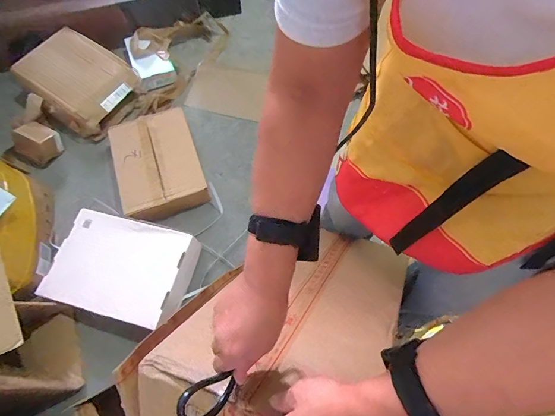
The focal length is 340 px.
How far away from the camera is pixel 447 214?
0.465 m

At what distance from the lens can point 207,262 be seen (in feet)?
3.486

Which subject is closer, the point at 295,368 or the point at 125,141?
the point at 295,368

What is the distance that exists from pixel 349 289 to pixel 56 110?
4.009 feet

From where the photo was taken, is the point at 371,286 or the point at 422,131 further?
the point at 371,286

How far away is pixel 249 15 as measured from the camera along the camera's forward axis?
4.698 ft

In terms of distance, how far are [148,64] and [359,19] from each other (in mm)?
1269

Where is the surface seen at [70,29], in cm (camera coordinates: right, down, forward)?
(-81.2, -70.0, 133.8)

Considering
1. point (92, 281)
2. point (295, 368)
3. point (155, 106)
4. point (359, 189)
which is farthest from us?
point (155, 106)

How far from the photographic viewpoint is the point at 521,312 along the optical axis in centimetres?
24.0

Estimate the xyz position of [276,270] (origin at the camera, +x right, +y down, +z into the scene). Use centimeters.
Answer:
(-0.2, 6.6, 35.8)

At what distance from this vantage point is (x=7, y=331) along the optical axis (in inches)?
25.83

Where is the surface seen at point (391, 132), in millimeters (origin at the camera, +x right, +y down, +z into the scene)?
(166, -109, 495)

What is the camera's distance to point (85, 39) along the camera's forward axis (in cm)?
133.7

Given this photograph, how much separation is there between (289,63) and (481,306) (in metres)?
0.259

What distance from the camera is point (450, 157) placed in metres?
0.453

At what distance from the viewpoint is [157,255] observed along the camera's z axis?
3.261 ft

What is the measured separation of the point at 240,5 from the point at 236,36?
0.179 metres

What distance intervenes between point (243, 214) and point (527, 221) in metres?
0.813

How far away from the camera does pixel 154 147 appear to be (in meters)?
1.168

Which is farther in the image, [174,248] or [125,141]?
[125,141]

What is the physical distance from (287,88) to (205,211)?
853 mm

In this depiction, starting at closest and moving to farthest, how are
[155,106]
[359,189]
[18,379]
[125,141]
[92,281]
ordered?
1. [359,189]
2. [18,379]
3. [92,281]
4. [125,141]
5. [155,106]
